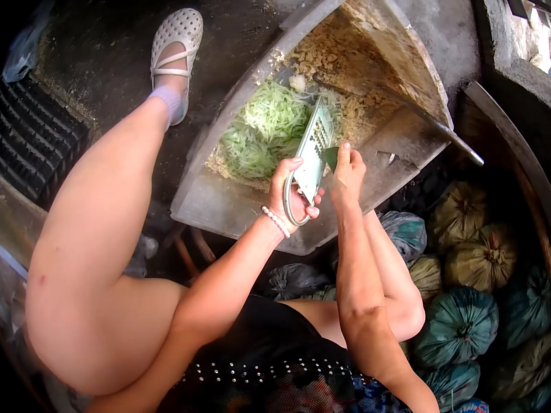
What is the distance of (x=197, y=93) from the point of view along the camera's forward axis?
362mm

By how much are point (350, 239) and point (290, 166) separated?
157 millimetres

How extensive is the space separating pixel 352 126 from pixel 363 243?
28.5 cm

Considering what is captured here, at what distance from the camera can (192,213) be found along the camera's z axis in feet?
1.283

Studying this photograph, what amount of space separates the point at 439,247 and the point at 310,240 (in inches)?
25.42

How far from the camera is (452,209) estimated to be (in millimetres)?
651

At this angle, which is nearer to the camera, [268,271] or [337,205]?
[337,205]

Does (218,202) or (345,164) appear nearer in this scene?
(345,164)

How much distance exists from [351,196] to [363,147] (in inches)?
8.71

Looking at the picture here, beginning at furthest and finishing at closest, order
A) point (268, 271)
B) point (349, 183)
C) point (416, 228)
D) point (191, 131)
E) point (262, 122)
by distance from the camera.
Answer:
point (268, 271) > point (416, 228) > point (191, 131) > point (262, 122) > point (349, 183)

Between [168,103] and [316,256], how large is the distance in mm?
890

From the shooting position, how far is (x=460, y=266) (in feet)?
1.754

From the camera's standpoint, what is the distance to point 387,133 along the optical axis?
0.436 metres

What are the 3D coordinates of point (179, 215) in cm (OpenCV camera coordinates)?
(-18.0, 1.7, 36.8)

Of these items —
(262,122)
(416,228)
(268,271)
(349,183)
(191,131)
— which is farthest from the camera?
(268,271)

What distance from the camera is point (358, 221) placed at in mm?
332

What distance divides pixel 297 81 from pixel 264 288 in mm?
881

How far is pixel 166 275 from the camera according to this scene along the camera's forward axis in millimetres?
899

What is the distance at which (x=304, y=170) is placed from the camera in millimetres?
333

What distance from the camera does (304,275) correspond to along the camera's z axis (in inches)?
37.73

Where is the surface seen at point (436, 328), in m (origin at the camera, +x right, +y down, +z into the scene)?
(0.507, 0.408, 0.447)

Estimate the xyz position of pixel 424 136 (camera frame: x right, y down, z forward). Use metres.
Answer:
(0.308, -0.148, 0.345)

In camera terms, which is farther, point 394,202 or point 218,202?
point 394,202
